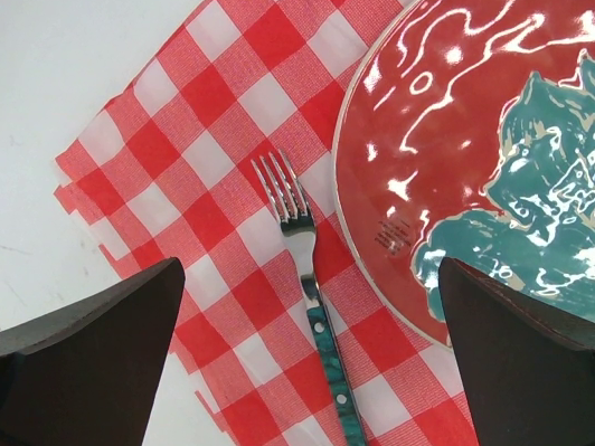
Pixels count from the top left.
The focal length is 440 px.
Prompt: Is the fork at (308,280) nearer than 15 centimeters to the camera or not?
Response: no

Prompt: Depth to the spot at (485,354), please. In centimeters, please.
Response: Its depth is about 10.9 centimeters.

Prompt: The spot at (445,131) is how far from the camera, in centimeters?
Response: The depth is 23.6 centimeters.

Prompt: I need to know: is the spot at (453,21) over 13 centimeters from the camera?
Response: yes

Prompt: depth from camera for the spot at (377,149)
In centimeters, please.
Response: The spot at (377,149) sits about 24.5 centimeters away.

